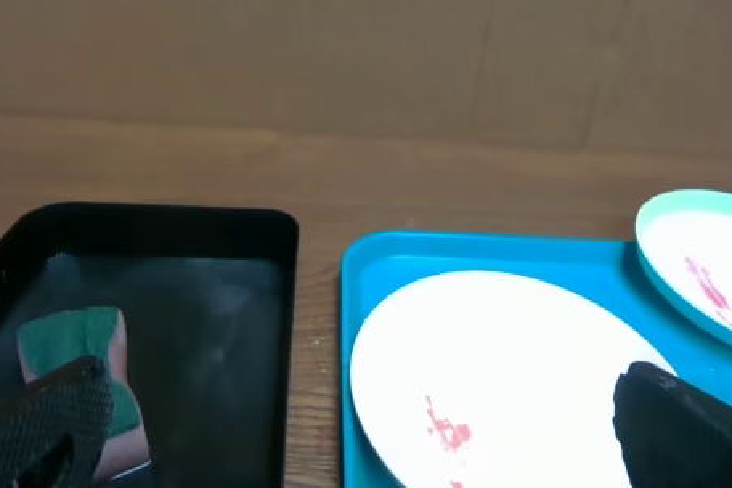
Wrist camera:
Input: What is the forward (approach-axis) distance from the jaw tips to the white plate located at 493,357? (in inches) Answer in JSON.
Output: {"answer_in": 6.9}
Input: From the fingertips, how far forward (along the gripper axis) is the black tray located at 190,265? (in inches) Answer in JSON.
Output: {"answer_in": 9.8}
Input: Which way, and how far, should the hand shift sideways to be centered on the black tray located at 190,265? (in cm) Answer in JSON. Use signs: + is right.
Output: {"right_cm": -12.7}
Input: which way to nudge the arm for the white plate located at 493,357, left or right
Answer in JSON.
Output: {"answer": "right"}
